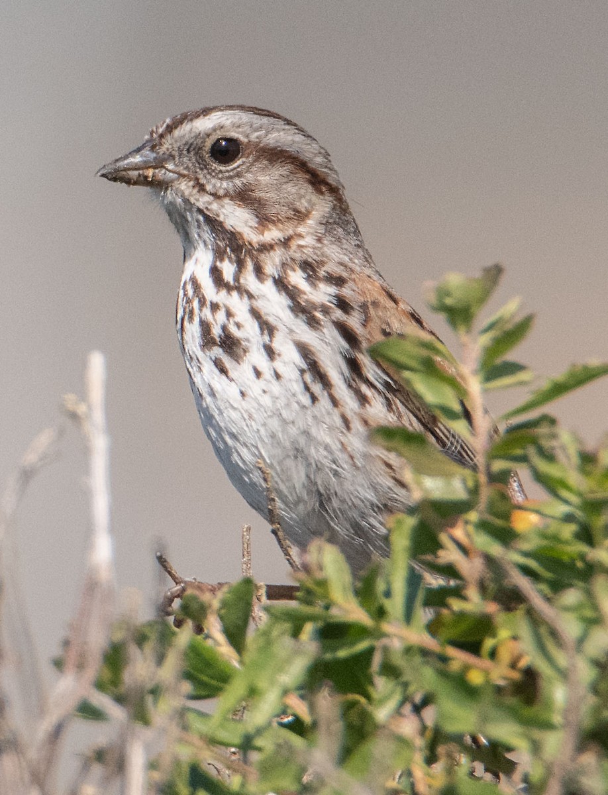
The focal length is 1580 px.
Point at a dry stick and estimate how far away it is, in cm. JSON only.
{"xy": [93, 587], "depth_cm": 30.3}
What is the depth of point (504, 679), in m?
0.30
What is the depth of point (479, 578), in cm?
30.3
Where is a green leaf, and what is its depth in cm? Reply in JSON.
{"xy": [404, 572], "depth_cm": 30.0}
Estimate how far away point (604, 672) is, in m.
0.29
